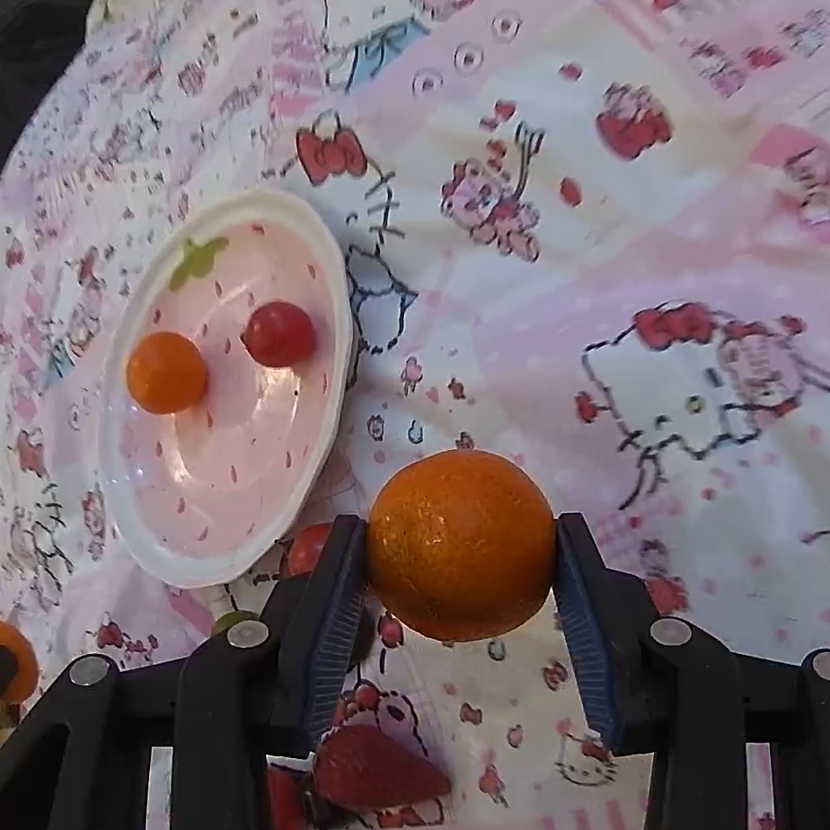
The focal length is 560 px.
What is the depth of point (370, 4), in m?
0.261
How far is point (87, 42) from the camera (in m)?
0.569
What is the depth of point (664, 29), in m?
0.163
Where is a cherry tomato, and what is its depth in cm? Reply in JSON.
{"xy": [279, 337], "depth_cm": 22.9}
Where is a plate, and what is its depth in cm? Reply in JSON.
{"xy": [204, 487], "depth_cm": 26.3}
